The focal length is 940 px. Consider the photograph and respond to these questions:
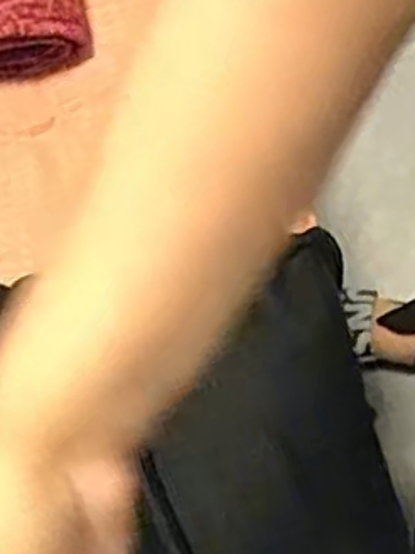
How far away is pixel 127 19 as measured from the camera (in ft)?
2.668

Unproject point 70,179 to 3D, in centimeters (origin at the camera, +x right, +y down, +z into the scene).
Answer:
(-11.3, -8.0, 76.3)

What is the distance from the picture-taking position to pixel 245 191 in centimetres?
30.5

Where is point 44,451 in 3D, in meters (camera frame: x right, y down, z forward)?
(-0.054, 0.057, 0.318)

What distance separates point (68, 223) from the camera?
29.57 inches

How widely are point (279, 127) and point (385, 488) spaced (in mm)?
466

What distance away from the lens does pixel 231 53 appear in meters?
0.286

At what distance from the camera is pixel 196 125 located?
0.956ft

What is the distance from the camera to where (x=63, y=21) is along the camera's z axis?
2.478ft

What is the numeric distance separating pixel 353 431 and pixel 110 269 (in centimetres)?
43.5

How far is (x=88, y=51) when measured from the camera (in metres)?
0.801

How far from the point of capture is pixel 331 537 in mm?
685

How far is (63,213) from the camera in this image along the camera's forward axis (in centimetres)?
75.4

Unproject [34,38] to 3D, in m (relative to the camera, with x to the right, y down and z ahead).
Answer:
(-0.142, -0.196, 0.749)
